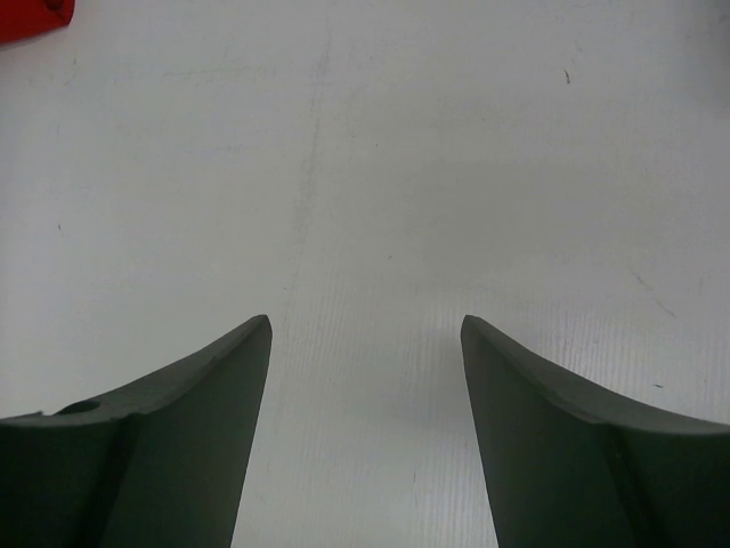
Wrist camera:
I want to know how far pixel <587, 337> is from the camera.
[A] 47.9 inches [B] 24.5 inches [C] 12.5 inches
C
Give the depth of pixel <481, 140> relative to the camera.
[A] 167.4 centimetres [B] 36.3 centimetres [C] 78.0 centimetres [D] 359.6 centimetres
B
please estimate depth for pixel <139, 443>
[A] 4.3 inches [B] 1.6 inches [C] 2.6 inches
C
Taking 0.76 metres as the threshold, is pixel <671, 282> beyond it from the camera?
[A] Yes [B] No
B
